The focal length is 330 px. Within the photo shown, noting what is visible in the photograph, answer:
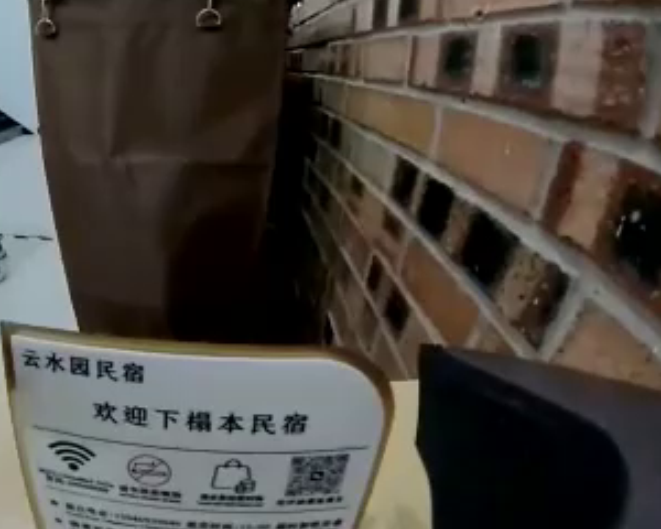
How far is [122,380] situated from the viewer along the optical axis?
7.6 centimetres

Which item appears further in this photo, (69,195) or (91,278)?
(91,278)

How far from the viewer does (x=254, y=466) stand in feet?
0.307

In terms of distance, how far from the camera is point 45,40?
9.86 inches

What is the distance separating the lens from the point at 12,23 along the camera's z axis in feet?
6.743

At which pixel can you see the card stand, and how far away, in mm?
(197,448), 87 mm

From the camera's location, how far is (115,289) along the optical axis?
1.490 ft

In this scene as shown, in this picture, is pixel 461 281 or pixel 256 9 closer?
pixel 461 281

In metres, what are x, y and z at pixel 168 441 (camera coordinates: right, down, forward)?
(-0.041, 0.053, 0.085)

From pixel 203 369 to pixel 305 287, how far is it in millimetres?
644

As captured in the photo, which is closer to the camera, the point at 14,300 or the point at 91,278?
the point at 91,278

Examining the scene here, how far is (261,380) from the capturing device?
8.8 cm

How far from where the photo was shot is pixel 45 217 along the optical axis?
59.67 inches

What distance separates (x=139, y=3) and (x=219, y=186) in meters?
0.259

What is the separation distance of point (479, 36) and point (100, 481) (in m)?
0.318

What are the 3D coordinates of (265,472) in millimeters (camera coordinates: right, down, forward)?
(-15, 62, 95)

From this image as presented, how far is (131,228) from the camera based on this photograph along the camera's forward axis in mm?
402

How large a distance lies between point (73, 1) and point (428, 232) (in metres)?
0.479
